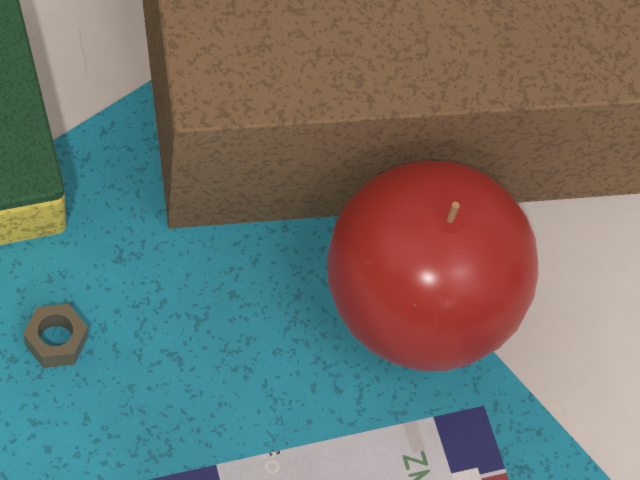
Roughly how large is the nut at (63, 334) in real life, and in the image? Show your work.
Actual span: about 2.2 cm
Endpoints: (24, 339), (87, 332)
Span in the image = sqrt((87 - 24)^2 + (339 - 332)^2) = 63 px
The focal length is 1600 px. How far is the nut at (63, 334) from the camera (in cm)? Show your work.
Distance from the camera = focal length * actual span / span in the image = 1600 * 2.2 / 63 = 55.9 cm
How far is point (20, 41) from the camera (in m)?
0.587
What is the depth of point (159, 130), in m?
0.600
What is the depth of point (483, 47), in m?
0.562
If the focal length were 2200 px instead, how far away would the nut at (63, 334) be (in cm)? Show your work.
Distance from the camera = focal length * actual span / span in the image = 2200 * 2.2 / 63 = 76.8 cm
